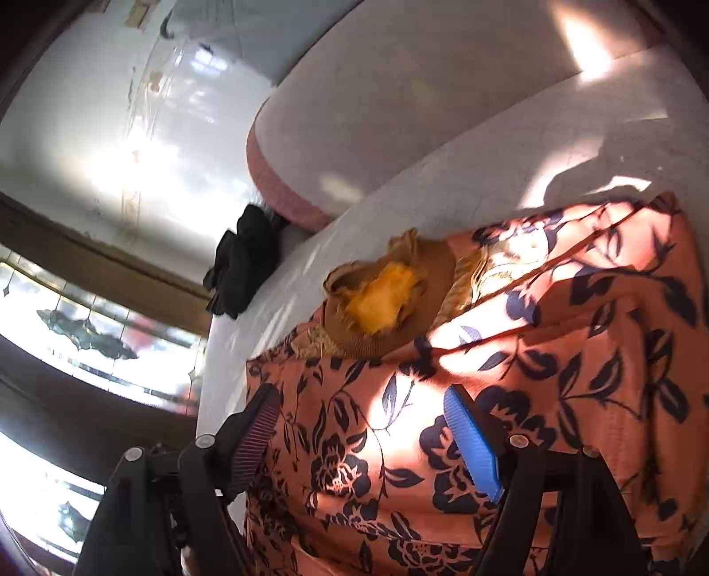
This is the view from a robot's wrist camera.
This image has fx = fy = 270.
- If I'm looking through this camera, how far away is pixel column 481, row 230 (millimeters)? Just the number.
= 180
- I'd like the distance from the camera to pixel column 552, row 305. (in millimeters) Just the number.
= 122
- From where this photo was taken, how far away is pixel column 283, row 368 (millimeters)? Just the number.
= 306
